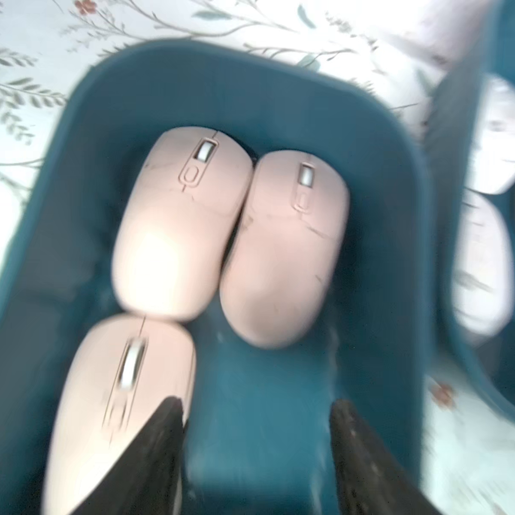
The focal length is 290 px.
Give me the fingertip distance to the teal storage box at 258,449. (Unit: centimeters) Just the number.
9.1
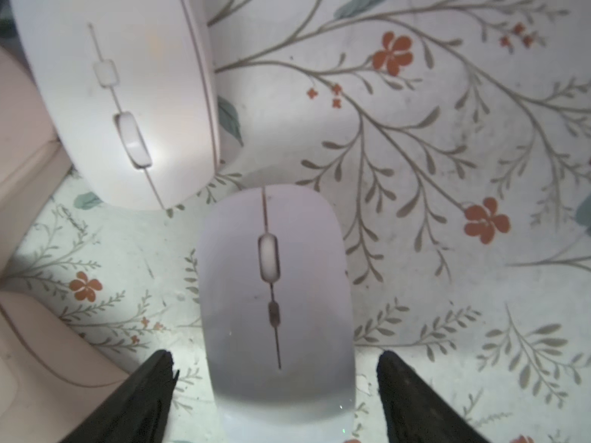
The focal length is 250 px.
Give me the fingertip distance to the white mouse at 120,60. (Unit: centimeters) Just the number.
11.1
